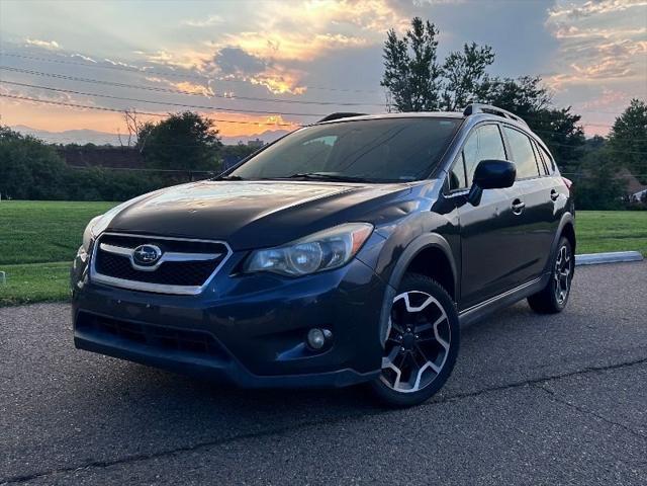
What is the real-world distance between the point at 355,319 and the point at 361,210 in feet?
1.94

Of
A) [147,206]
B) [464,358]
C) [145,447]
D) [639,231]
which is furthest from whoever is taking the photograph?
[639,231]

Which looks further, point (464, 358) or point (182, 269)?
point (464, 358)

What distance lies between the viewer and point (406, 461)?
283cm

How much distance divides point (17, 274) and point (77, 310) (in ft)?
15.8

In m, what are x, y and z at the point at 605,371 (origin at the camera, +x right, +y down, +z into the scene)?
(1.96, 0.89, 4.25)

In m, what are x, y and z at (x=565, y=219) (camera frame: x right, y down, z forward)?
(2.32, -0.23, 5.85)

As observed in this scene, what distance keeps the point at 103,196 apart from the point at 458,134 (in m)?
51.8

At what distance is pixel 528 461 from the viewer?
2.87 m

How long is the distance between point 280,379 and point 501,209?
7.70ft

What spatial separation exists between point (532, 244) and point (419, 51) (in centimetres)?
6355

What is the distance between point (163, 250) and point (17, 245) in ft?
31.1

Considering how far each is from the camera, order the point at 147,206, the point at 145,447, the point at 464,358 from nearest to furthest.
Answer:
1. the point at 145,447
2. the point at 147,206
3. the point at 464,358

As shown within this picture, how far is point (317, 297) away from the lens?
2.88m

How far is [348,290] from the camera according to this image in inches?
117

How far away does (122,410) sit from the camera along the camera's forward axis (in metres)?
3.31

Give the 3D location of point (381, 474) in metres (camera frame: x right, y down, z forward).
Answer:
(0.26, 1.03, 2.71)

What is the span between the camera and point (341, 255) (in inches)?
118

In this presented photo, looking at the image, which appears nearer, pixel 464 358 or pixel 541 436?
pixel 541 436

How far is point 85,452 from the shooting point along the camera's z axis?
2.83 meters

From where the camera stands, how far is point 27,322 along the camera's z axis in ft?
16.6

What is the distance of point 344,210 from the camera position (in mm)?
3174

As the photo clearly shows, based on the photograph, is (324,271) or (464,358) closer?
(324,271)
